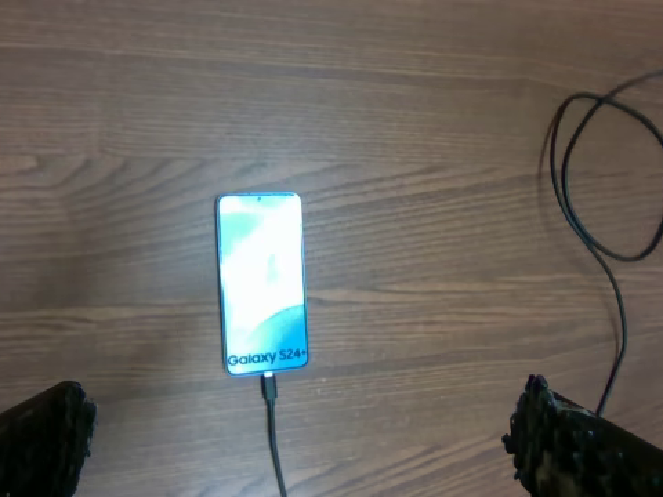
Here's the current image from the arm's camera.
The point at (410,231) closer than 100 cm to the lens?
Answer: Yep.
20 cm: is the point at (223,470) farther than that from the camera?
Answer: Yep.
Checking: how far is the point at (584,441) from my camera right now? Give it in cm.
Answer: Roughly 7.8 cm.
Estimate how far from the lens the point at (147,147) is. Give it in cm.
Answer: Estimated at 37.6 cm.
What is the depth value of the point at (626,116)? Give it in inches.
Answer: Its depth is about 22.2 in.
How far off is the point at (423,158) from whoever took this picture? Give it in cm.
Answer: Close to 46.6 cm.
